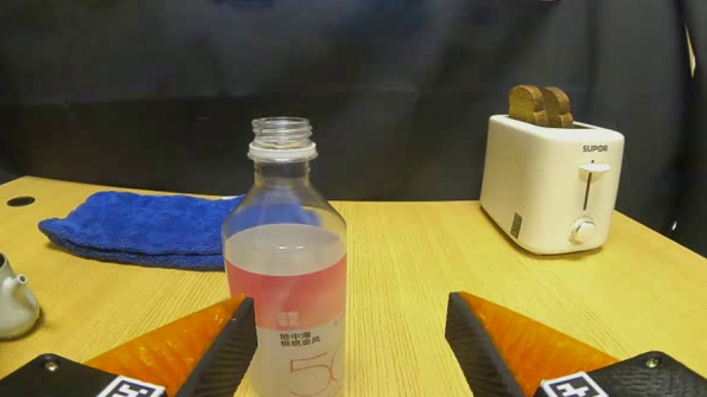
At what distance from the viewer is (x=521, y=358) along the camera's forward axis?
0.097 m

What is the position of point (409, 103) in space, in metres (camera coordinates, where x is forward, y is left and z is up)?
(0.577, -0.090, 0.169)

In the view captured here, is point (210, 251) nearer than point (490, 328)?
No

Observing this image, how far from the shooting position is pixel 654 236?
1.340 feet

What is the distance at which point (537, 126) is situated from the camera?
40.6 cm

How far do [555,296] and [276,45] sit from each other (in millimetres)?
543

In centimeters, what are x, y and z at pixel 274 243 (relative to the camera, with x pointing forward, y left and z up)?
(14.8, 3.1, -2.1)

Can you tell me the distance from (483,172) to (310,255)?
0.528 meters

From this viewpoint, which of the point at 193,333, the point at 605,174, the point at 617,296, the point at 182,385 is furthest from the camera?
the point at 605,174

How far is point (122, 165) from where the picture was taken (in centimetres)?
60.8

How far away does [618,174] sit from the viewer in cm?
34.8

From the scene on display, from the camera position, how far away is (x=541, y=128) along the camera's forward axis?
384 mm

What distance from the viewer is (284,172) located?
15.3 cm

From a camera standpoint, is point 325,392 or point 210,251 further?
point 210,251

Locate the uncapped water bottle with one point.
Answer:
(287, 273)

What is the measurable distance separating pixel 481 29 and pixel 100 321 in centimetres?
67.0

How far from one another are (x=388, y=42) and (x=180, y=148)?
0.404 metres

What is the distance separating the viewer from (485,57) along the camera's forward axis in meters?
0.552
